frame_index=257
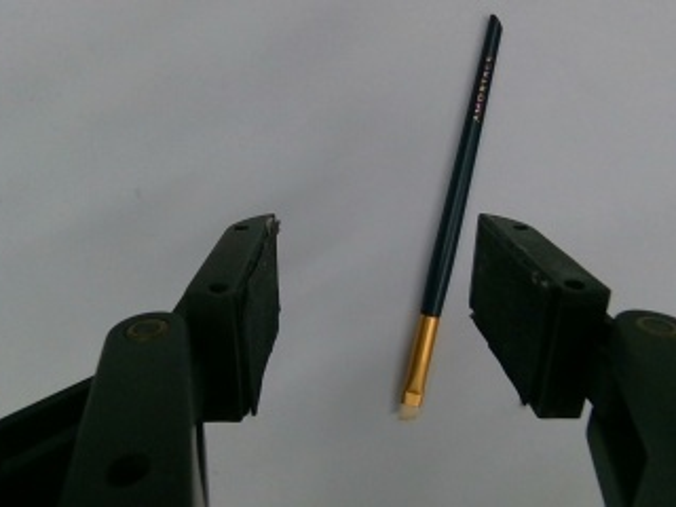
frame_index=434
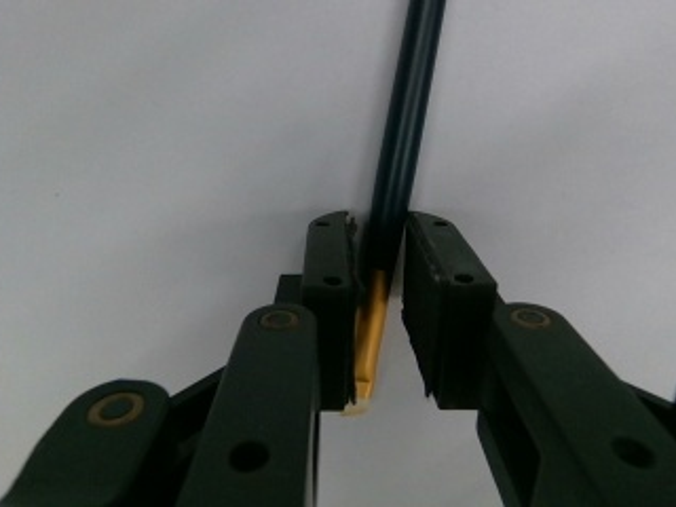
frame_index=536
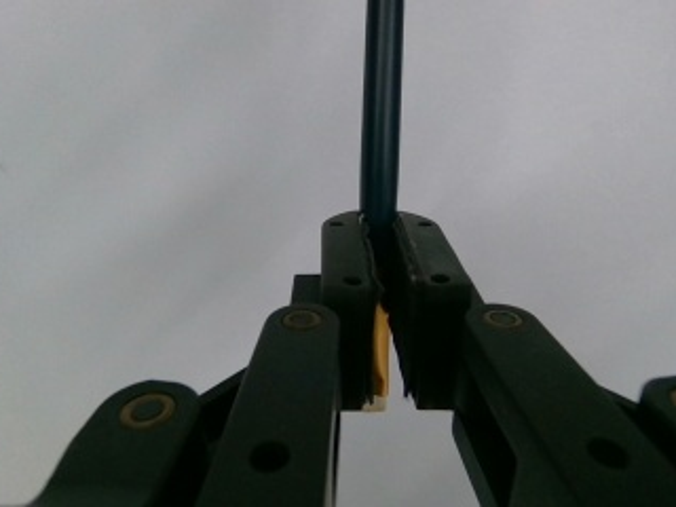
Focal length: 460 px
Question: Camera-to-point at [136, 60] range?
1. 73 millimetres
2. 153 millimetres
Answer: 2

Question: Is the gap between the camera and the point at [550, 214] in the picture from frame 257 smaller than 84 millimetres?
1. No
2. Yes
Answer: 1

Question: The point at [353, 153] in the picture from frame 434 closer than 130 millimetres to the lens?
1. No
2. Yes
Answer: 2

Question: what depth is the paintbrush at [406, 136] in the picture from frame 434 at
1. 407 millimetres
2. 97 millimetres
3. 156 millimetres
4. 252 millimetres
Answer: 2

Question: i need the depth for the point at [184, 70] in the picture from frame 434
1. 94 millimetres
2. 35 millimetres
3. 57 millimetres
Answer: 1

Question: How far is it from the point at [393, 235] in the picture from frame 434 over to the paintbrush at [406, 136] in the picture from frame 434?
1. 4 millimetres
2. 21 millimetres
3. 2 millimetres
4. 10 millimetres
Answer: 2

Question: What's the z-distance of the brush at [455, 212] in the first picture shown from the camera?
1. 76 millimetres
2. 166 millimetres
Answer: 2

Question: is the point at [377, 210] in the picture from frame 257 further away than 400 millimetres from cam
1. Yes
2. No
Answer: 2

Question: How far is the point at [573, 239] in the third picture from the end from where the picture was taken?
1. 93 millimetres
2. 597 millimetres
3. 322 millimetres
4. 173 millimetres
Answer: 4

